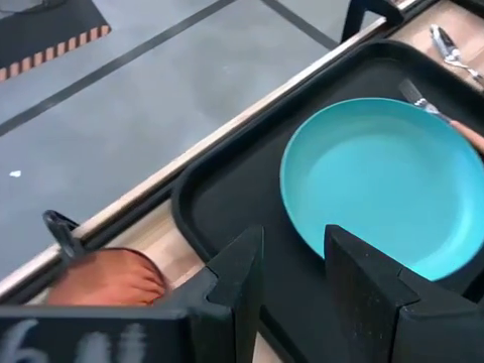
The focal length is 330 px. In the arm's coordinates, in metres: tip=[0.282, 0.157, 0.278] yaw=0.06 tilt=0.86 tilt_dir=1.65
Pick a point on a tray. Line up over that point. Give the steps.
Tray: pixel (227, 200)
Where the gripper would land: (285, 330)
Offset right in the image: about -0.074 m
Offset up in the image: about 0.158 m
Image right, in the arm's axes = (cos(yaw), sin(yaw)) = (cos(0.06), sin(0.06)) = (0.998, 0.060)
Image up, in the arm's axes = (-sin(yaw), cos(yaw)) = (-0.060, 0.998)
Move = offset right * image right + offset up * image up = -0.074 * (0.998, 0.060) + 0.158 * (-0.060, 0.998) = (-0.083, 0.153) m
Target = tip + move = (0.282, 0.157) + (-0.083, 0.153) = (0.199, 0.310) m
Distance to move = sqrt((-0.083)^2 + 0.153^2) = 0.174 m
Lined up to begin with (within 0.02 m)? 0.174 >= 0.02, so no
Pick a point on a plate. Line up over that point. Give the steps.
Plate: pixel (383, 174)
Where the gripper would land: (285, 330)
Offset right in the image: about 0.136 m
Offset up in the image: about 0.189 m
Image right, in the arm's axes = (cos(yaw), sin(yaw)) = (cos(0.06), sin(0.06)) = (0.998, 0.060)
Image up, in the arm's axes = (-sin(yaw), cos(yaw)) = (-0.060, 0.998)
Move = offset right * image right + offset up * image up = 0.136 * (0.998, 0.060) + 0.189 * (-0.060, 0.998) = (0.124, 0.197) m
Target = tip + move = (0.282, 0.157) + (0.124, 0.197) = (0.406, 0.354) m
Distance to move = sqrt(0.124^2 + 0.197^2) = 0.233 m
Lined up to begin with (within 0.02 m)? 0.233 >= 0.02, so no
